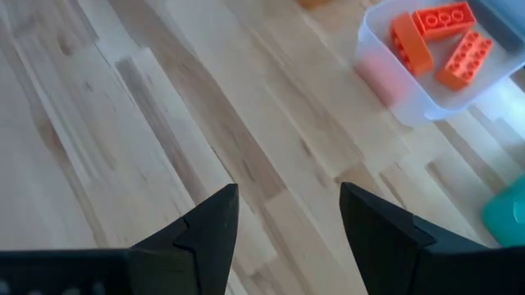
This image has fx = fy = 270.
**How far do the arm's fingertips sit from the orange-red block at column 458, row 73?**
My estimate: 28.6 cm.

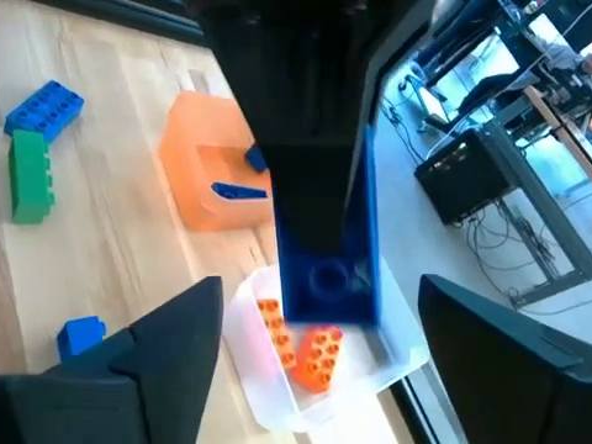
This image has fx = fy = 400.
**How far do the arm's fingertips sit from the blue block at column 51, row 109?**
My estimate: 33.0 cm.

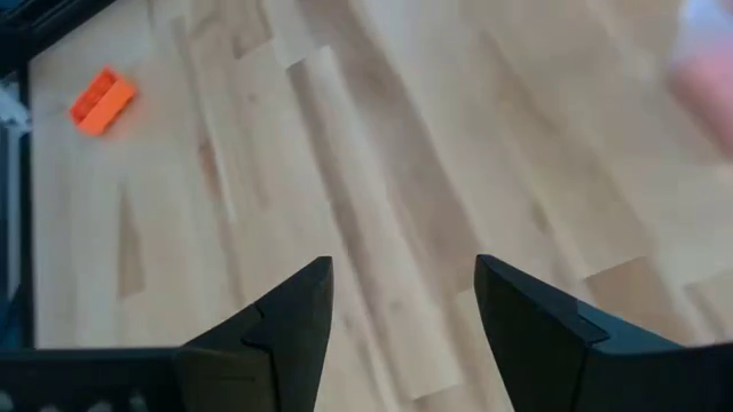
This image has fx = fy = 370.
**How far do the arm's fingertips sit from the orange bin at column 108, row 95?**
My estimate: 39.1 cm.

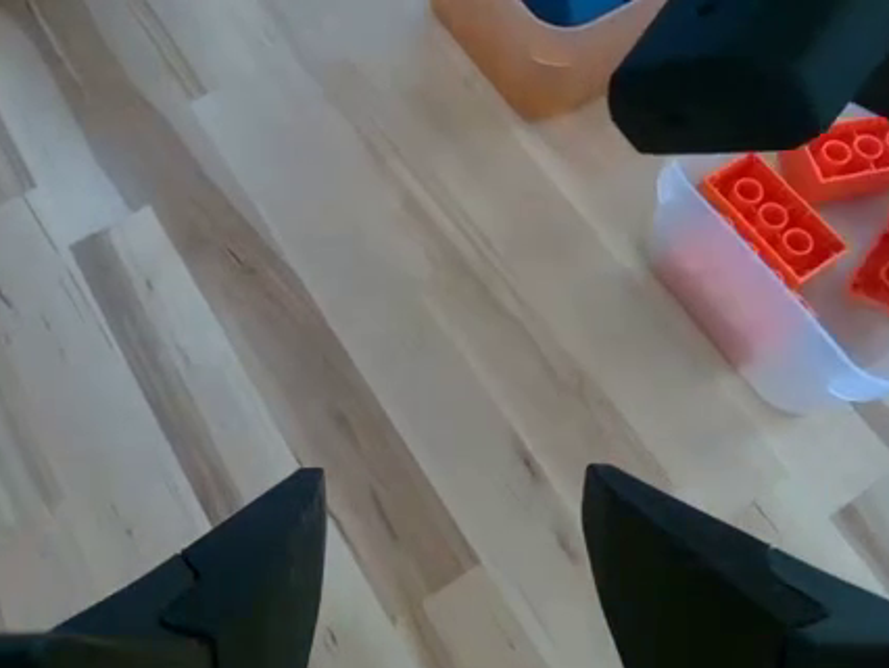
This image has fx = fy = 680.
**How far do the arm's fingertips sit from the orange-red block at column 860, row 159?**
My estimate: 31.8 cm.

